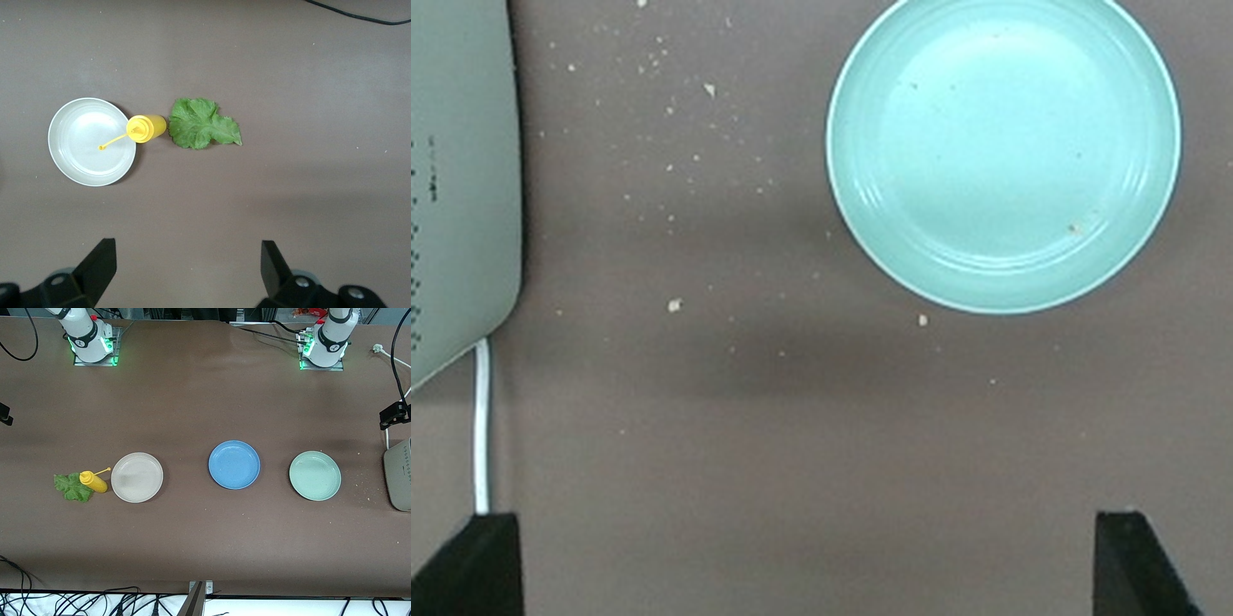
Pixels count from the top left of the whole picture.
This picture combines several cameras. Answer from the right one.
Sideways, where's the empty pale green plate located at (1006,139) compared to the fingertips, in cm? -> 8.7 to the right
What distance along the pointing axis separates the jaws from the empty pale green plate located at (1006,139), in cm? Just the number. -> 40.5
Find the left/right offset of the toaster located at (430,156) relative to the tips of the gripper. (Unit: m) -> 0.198 to the left
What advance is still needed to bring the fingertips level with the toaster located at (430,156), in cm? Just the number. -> 29.5
